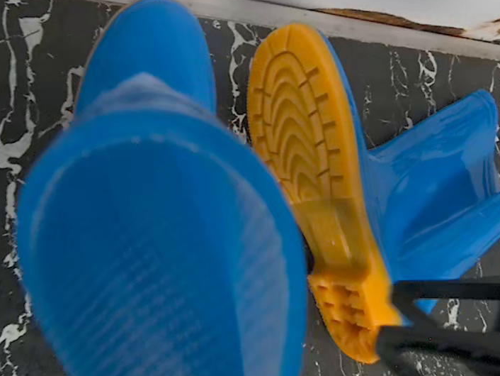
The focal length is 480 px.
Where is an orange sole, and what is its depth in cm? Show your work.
Pixel: (302, 133)
Edge pixels: (279, 29), (356, 360)
Apparent size = sqrt((356 - 279)^2 + (360 - 29)^2) = 340 px
Physical size ≈ 23.5 cm
Depth = focal length * physical size / apparent size = 480 * 23.5 / 340 = 33.2 cm
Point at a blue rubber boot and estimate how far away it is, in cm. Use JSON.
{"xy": [401, 209], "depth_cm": 40.6}
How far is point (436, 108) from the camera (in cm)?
48.4
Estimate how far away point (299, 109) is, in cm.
32.4
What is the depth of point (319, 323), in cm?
37.5
